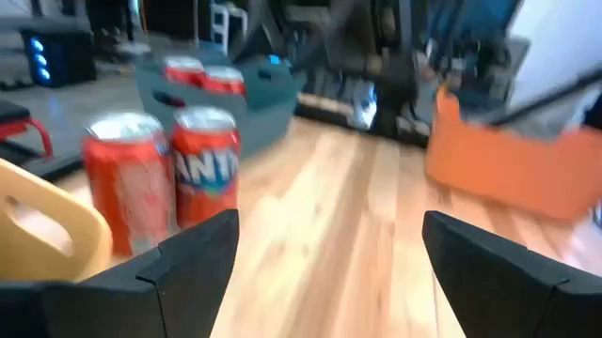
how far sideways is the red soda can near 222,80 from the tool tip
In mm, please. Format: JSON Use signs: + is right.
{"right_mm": -126}
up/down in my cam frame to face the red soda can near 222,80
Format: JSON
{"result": "up"}
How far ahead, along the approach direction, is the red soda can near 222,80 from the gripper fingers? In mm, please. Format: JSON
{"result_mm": 351}
